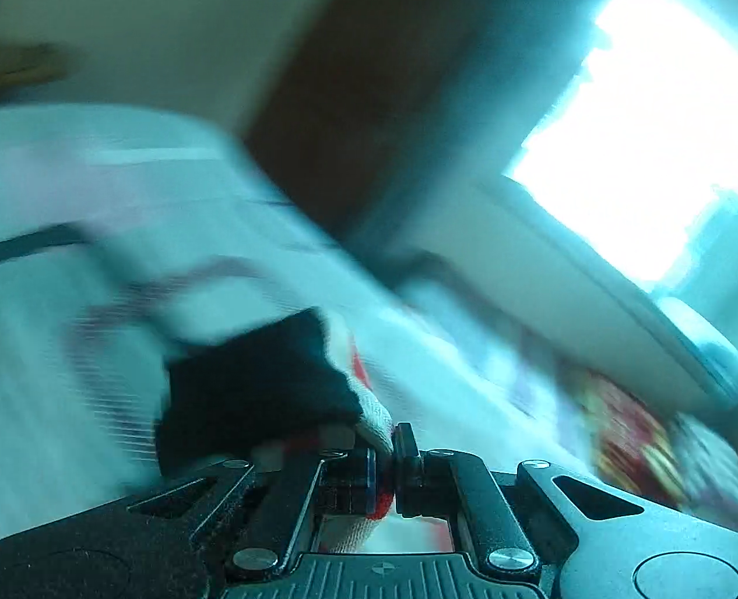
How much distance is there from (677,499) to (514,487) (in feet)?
5.33

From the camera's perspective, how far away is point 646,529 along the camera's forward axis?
0.185 ft

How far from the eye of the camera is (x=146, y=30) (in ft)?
4.06

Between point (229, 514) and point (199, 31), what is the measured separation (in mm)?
1938

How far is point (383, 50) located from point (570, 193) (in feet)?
3.59

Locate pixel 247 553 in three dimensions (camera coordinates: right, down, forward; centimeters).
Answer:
(-2.0, 4.0, 5.9)

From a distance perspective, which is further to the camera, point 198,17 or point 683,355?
point 683,355

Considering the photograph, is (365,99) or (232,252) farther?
(365,99)

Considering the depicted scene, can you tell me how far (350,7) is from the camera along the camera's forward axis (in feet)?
5.76

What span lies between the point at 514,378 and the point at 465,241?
693 millimetres

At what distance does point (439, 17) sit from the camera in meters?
1.65

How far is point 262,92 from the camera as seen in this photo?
199.6cm

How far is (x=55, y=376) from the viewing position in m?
0.20

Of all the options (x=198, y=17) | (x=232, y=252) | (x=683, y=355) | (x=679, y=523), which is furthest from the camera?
(x=683, y=355)

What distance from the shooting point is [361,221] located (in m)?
1.89

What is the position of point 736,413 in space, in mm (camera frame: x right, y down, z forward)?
(1828, 531, 1525)

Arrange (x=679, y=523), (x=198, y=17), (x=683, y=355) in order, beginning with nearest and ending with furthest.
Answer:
(x=679, y=523) < (x=198, y=17) < (x=683, y=355)

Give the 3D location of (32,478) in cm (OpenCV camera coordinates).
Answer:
(-16.7, 8.3, 15.2)

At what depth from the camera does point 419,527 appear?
27.7 centimetres

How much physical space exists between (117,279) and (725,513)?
1.89 metres

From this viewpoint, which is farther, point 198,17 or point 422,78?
point 422,78

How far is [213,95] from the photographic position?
1831mm

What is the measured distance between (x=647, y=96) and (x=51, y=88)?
2450mm
